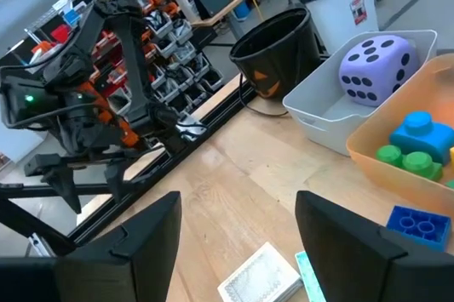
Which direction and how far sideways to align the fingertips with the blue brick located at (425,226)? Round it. 21 cm right
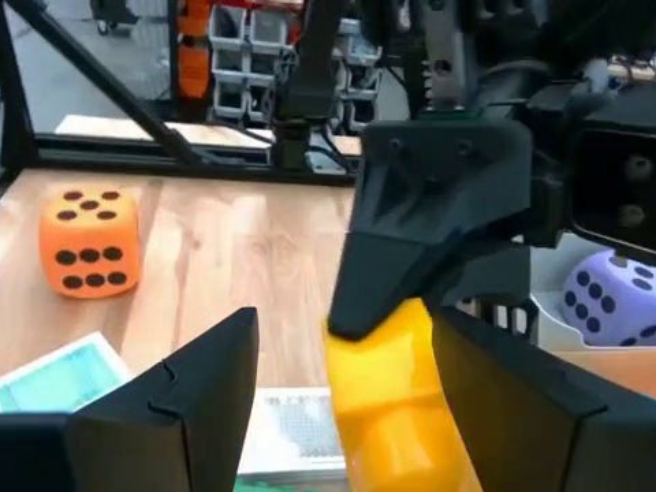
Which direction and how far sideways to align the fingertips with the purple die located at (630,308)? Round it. 29 cm right
